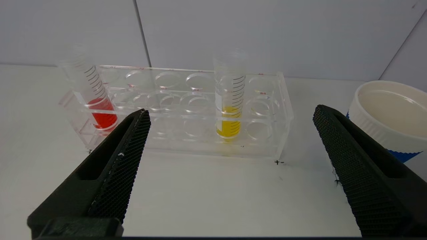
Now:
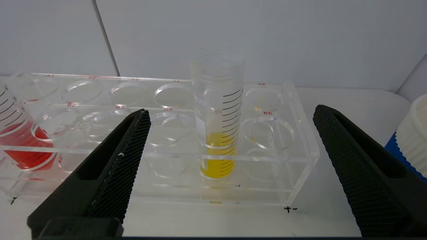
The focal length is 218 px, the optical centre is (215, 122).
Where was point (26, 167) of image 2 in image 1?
[100, 127]
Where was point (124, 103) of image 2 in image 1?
[166, 86]
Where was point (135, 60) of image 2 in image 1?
[164, 54]
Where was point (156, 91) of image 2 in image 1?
[187, 78]
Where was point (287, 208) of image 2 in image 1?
[277, 162]
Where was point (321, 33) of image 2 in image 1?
[311, 34]
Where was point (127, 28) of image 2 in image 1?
[159, 30]
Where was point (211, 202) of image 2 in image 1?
[223, 156]
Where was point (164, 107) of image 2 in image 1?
[193, 88]
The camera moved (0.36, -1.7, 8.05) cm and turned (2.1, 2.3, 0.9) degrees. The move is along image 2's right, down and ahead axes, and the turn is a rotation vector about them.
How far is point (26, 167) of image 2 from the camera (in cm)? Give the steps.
Same point in image 1: (100, 127)
Lens distortion: small
With the camera's turn undone = (100, 127) rotated by (-2.1, -2.3, -0.9) degrees = (89, 137)
Shift in x = 89 - 26 = 63 px
Pixels from centre = 89 - 215 = -126 px
Depth = (focal length * move right - pixels from centre * move ahead) / shift = (218 * 0.36 - (-126) * 8.05) / 63 = (78.48 - (-1014.3)) / 63 = 1092.78 / 63 = 17.3 cm
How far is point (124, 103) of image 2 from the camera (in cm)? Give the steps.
Same point in image 1: (166, 86)
Lens distortion: small
With the camera's turn undone = (166, 86) rotated by (-2.1, -2.3, -0.9) degrees = (157, 95)
Shift in x = 157 - 124 = 33 px
Pixels from centre = 157 - 215 = -58 px
Depth = (focal length * move right - pixels from centre * move ahead) / shift = (218 * 0.36 - (-58) * 8.05) / 33 = (78.48 - (-466.9)) / 33 = 545.38 / 33 = 16.5 cm
